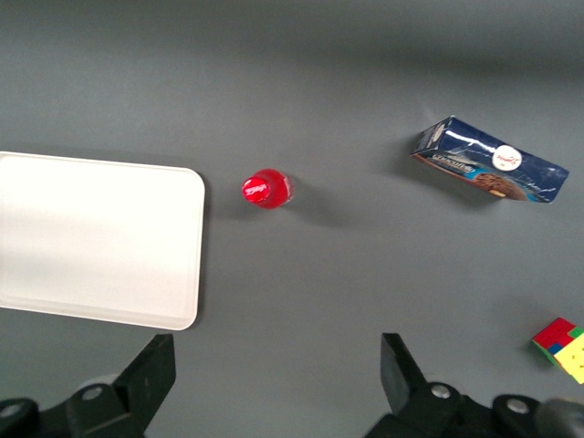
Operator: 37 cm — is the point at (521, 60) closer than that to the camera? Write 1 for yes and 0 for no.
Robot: 0
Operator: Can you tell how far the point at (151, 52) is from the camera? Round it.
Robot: 56 cm.
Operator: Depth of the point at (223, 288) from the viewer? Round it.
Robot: 58 cm.
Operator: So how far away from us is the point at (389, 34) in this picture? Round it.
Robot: 53 cm.
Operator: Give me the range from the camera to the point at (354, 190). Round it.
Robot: 55 cm.
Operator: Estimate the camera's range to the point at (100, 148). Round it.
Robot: 58 cm.
